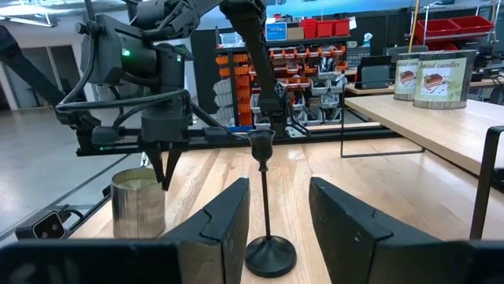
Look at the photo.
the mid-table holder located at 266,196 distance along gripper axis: 6.3 in.
